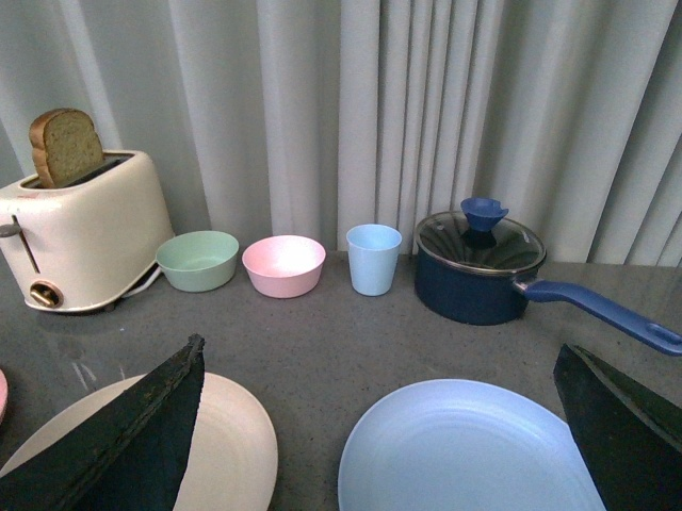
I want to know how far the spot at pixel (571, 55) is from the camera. 53.8 cm
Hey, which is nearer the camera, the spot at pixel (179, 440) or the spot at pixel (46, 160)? the spot at pixel (179, 440)
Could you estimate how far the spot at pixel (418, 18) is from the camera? 50.9 cm
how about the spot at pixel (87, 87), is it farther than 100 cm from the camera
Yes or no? no
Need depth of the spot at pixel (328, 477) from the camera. 37.0 cm
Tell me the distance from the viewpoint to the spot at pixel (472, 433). 39.8 cm
